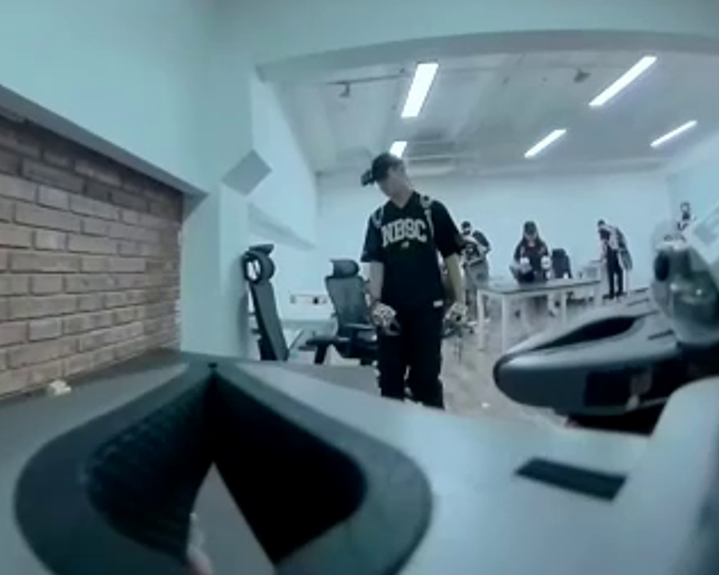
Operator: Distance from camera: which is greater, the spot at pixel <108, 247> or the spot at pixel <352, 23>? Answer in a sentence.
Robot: Looking at the spot at pixel <108, 247> and the spot at pixel <352, 23>, the one further back is the spot at pixel <352, 23>.
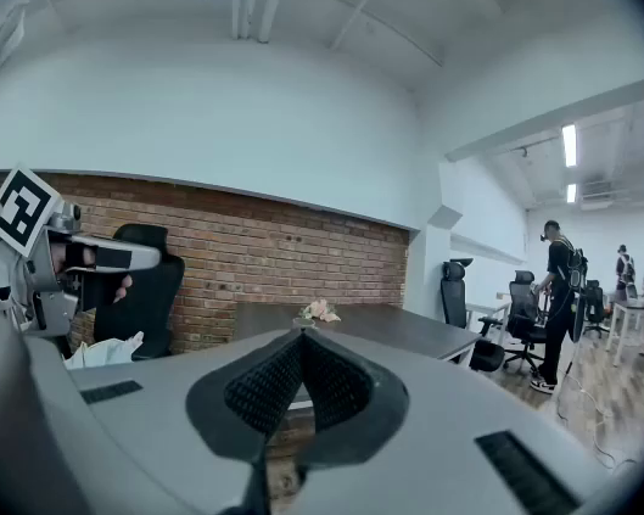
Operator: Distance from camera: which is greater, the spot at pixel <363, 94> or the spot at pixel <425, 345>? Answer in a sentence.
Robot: Looking at the spot at pixel <363, 94> and the spot at pixel <425, 345>, the one further back is the spot at pixel <363, 94>.
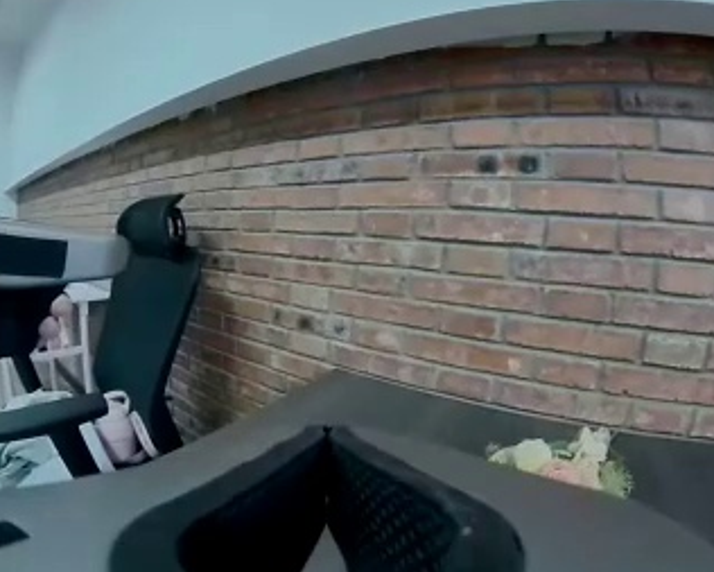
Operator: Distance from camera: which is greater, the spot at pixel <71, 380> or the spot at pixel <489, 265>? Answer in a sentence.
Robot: Looking at the spot at pixel <71, 380> and the spot at pixel <489, 265>, the one further back is the spot at pixel <71, 380>.
